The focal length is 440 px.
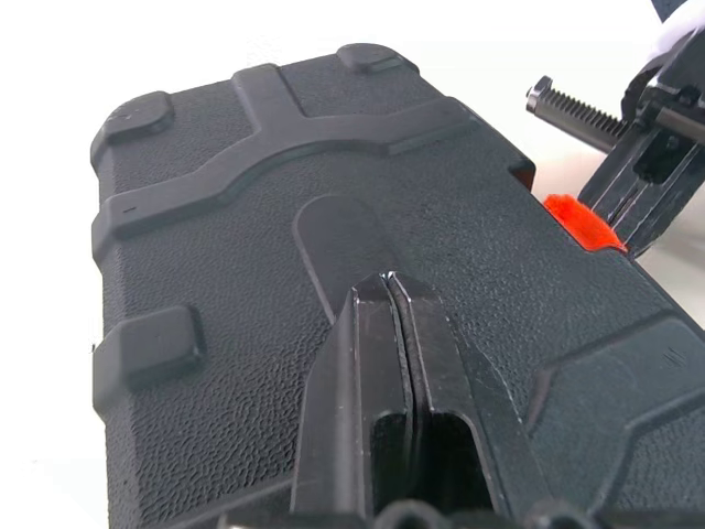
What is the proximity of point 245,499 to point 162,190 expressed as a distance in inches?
3.89

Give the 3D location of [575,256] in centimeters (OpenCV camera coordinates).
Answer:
(6.2, -0.3, 11.9)

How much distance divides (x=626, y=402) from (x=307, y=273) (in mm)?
81

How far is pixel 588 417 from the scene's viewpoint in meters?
0.092

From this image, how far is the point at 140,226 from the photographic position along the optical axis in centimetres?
13.1

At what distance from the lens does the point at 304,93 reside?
0.581ft

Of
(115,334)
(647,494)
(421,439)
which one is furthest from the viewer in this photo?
(115,334)

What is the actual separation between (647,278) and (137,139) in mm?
180

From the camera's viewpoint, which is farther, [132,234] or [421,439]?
[132,234]

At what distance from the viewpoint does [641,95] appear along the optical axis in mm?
148

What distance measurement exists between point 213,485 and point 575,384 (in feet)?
0.265

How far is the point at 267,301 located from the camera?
112 millimetres

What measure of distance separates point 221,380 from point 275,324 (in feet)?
0.059

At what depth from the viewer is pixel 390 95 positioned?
174 millimetres

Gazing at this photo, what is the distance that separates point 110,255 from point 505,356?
115 mm

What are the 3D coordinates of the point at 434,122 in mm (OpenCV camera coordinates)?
(31, -53, 157)

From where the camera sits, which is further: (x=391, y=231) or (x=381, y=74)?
(x=381, y=74)

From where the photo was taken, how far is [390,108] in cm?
16.7

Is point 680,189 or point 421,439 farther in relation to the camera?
point 680,189

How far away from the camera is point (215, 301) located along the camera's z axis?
0.112 m

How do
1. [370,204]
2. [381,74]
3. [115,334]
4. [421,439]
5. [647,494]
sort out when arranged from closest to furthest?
[421,439] → [647,494] → [115,334] → [370,204] → [381,74]

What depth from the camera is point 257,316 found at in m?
0.109

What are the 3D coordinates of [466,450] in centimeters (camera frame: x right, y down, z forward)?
(1.5, 2.4, 5.6)
